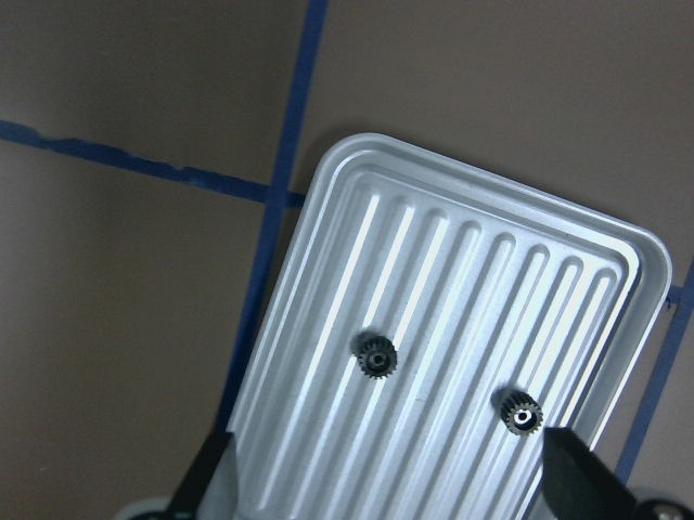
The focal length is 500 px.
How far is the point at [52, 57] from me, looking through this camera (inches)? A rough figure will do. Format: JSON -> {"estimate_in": 10}
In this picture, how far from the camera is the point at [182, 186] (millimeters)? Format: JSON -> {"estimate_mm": 273}
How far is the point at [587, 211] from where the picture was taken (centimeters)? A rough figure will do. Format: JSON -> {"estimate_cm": 27}
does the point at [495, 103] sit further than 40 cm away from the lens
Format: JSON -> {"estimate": false}
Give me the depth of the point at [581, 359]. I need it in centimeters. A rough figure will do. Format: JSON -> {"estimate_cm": 29}
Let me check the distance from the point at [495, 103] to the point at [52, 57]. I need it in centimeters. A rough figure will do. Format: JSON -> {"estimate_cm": 23}
